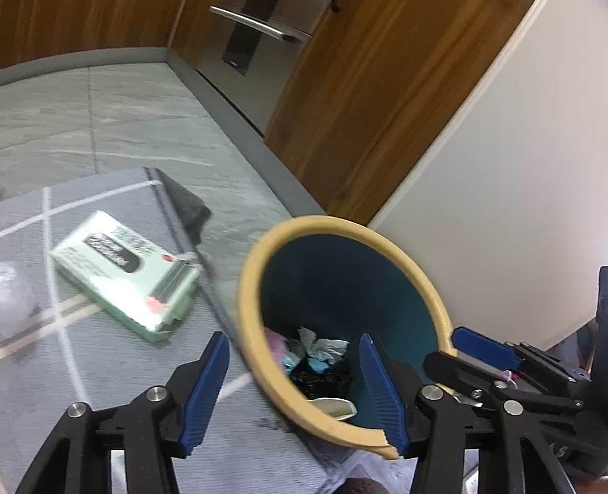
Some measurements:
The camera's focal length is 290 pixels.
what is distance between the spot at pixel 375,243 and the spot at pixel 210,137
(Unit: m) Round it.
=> 0.72
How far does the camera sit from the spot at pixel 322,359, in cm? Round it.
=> 46
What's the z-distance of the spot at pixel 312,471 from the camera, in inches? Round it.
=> 7
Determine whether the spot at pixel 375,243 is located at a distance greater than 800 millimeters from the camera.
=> no
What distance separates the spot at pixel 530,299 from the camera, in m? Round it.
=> 0.27
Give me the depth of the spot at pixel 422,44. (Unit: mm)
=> 378
